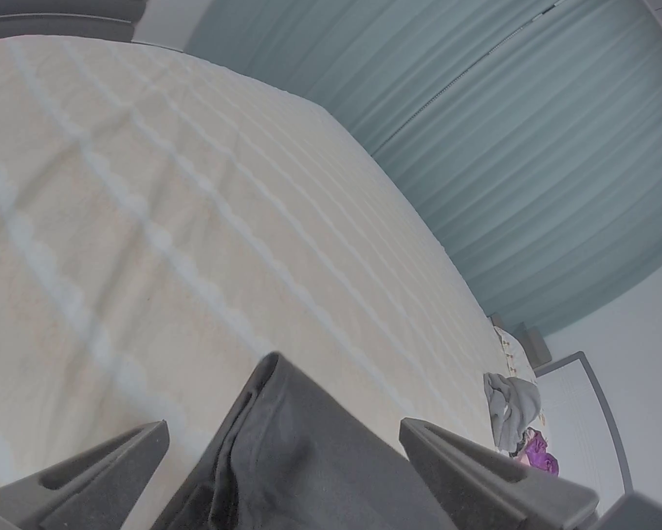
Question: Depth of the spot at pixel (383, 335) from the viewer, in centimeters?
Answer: 30.3 centimeters

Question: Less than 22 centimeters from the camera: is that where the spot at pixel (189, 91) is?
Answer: no

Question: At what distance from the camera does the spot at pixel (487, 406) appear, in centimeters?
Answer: 52.5 centimeters

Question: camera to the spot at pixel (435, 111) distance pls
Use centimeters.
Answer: 129.6 centimeters

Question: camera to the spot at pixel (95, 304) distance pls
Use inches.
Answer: 3.8 inches

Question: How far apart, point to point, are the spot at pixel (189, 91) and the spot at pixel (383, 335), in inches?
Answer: 17.6 inches

